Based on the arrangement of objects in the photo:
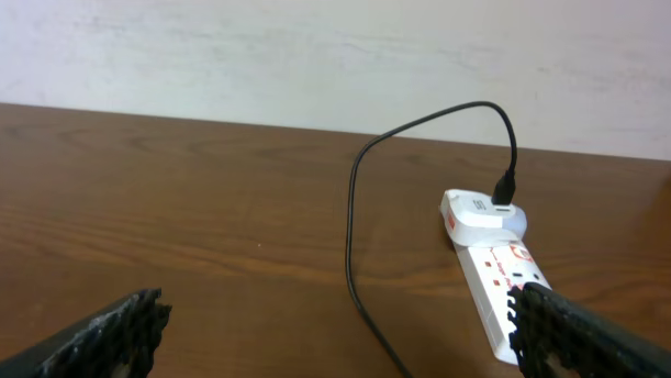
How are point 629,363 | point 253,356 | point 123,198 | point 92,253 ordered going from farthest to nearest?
point 123,198 > point 92,253 > point 253,356 > point 629,363

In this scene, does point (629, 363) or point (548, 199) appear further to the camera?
point (548, 199)

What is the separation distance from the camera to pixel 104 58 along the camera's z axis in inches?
22.36

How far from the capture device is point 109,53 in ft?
1.850

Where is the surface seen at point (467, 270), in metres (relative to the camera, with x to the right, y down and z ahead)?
(0.121, 0.075, 0.329)

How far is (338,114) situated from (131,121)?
0.352m

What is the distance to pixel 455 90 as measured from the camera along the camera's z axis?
0.575 m

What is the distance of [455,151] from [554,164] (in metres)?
0.154

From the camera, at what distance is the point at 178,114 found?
61.4 centimetres

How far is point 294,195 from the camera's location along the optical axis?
43.5 centimetres

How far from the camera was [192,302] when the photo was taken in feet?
0.948

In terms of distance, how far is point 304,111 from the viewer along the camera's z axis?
60.3 cm

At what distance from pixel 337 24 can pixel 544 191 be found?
0.377 m

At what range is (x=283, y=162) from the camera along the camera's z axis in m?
0.506

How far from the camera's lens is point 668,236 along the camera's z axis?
42.0 cm

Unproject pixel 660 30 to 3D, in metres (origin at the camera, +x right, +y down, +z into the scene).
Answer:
(0.469, -0.229, 0.520)

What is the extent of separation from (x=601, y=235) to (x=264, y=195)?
0.396 metres

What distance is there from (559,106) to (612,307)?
0.373 metres

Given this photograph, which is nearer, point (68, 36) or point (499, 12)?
point (499, 12)

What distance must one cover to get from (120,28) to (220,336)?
520mm

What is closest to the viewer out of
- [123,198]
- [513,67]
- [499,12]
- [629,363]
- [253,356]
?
[629,363]

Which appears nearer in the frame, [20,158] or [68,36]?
[20,158]

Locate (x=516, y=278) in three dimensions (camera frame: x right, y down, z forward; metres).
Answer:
(0.150, 0.074, 0.295)
